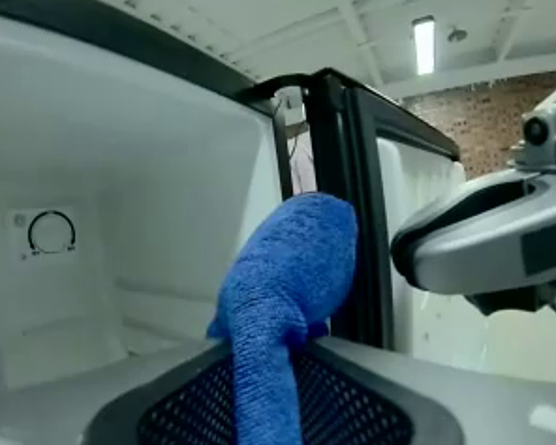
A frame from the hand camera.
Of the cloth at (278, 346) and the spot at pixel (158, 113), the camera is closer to the cloth at (278, 346).
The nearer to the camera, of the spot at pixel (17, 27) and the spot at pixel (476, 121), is the spot at pixel (17, 27).
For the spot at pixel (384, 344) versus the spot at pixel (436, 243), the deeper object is the spot at pixel (384, 344).
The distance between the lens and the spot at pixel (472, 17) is 87.1 inches.
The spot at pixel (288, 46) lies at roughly 109.6 inches from the camera.
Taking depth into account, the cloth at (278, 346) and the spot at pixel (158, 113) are 4.5 inches apart.
